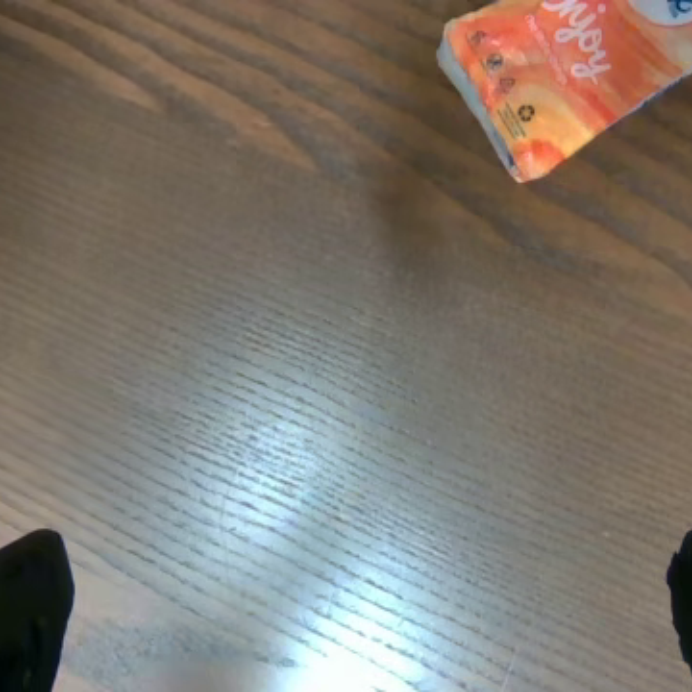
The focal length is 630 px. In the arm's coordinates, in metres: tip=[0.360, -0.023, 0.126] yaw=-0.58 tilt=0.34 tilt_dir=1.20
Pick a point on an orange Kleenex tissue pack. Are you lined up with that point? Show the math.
Orange Kleenex tissue pack: pixel (554, 64)
Spot straight below the gripper: (389, 393)
Gap right in the image ≈ 0.047 m
Gap up in the image ≈ 0.104 m
Image right, in the arm's axes = (cos(yaw), sin(yaw)) = (cos(-0.58), sin(-0.58)) = (0.836, -0.548)
Image up, in the arm's axes = (-sin(yaw), cos(yaw)) = (0.548, 0.836)
Move = gap right · image right + gap up · image up = 0.047 · (0.836, -0.548) + 0.104 · (0.548, 0.836) = (0.096, 0.061) m
Goal = tip + move = (0.360, -0.023) + (0.096, 0.061) = (0.456, 0.038) m
Distance to move = √(0.096² + 0.061²) = 0.114 m
Lined up (within 0.02 m)? 0.114 ≥ 0.02, so no
